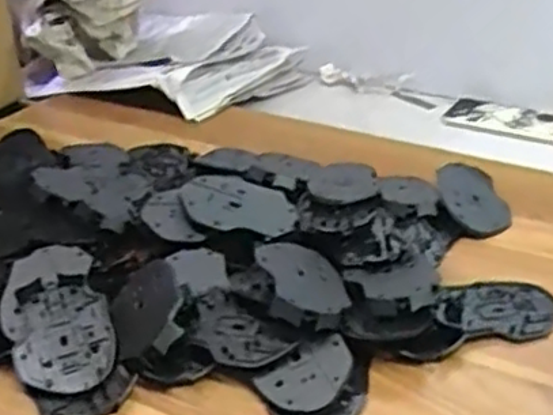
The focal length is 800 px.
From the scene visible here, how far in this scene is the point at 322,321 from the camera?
625 millimetres

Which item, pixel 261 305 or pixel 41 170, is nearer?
pixel 261 305

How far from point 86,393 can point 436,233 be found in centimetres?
35.6

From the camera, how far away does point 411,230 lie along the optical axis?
763 mm

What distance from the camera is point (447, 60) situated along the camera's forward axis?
1.507m

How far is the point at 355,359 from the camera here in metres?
0.621

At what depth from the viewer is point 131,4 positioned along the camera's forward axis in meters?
1.212

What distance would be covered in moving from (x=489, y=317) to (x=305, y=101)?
2.039 ft

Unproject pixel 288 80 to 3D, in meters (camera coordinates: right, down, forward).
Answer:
(0.019, -0.191, 1.212)

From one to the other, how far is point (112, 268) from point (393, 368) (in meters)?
0.265

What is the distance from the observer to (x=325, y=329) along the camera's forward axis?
626 millimetres

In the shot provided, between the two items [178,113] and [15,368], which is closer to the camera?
[15,368]

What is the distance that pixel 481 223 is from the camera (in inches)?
31.30

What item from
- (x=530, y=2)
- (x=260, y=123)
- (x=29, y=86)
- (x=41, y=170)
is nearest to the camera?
(x=41, y=170)

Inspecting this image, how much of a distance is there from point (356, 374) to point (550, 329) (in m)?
0.175

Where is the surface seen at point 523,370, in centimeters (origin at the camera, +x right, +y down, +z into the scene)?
(19.2, 12.7, 61.4)

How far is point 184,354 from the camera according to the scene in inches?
24.61

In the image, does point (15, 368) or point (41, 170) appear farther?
point (41, 170)

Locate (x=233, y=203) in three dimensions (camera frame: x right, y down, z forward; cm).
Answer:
(-4.0, -0.4, 75.6)

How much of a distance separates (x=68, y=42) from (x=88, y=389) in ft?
2.269

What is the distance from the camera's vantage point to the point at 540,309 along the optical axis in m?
0.673

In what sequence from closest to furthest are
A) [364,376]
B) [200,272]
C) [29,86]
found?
1. [364,376]
2. [200,272]
3. [29,86]

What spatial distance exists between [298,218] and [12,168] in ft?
1.035
